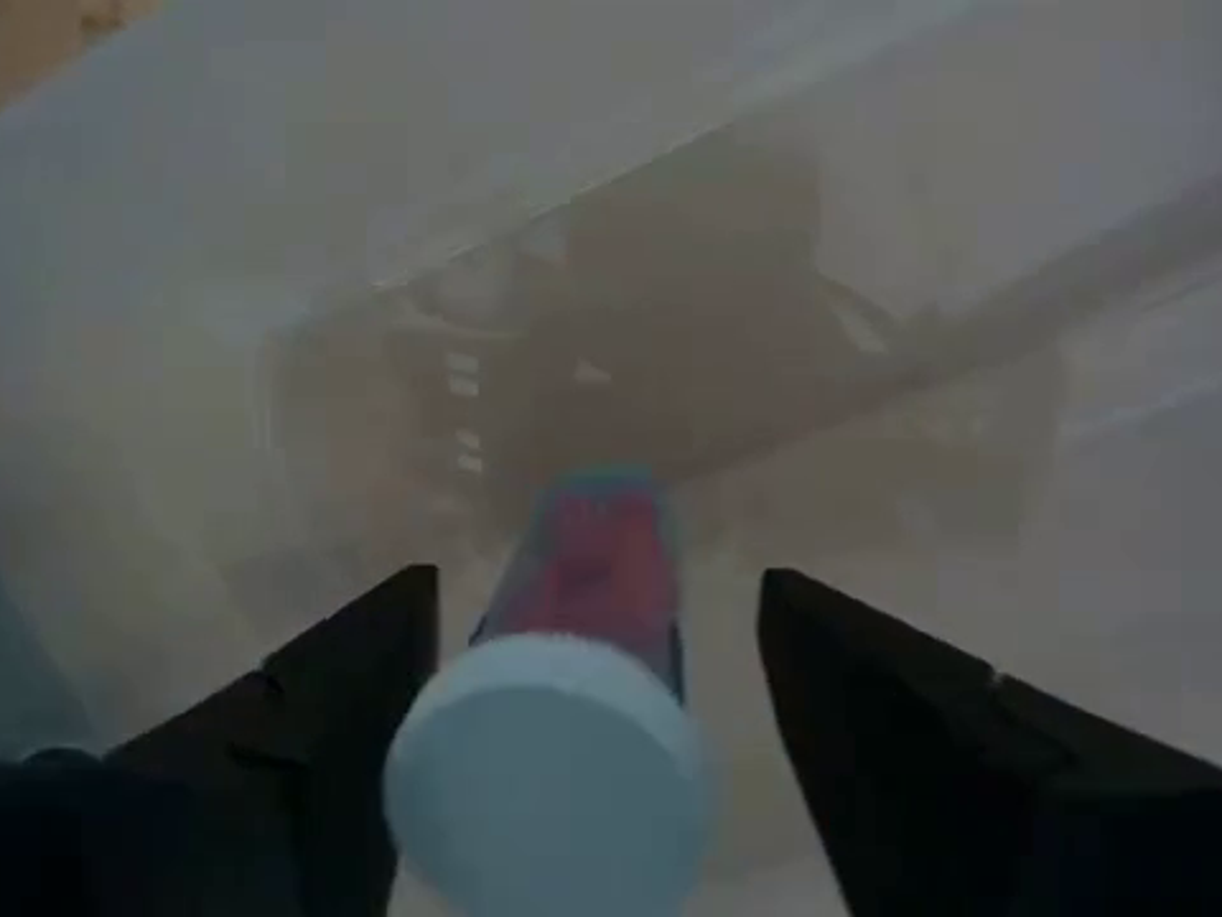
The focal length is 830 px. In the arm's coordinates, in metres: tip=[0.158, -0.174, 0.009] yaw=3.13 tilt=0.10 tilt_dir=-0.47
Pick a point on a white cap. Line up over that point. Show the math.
White cap: at (548, 770)
Where the gripper would land: (611, 610)
Error right in the image ≈ -0.005 m
Error up in the image ≈ 0.008 m (as if seen from straight overhead; perspective puts the point's pixel below the landing spot)
Image right, in the arm's axes = (cos(yaw), sin(yaw)) = (cos(3.13), sin(3.13)) = (-1.000, 0.012)
Image up, in the arm's axes = (-sin(yaw), cos(yaw)) = (-0.012, -1.000)
Move = error right × image right + error up × image up = -0.005 × (-1.000, 0.012) + 0.008 × (-0.012, -1.000) = (0.005, -0.008) m
Goal = tip + move = (0.158, -0.174) + (0.005, -0.008) = (0.163, -0.182) m
Distance to move = √(0.005² + (-0.008)²) = 0.009 m
Lined up already (within 0.02 m)? 0.009 < 0.02, so yes
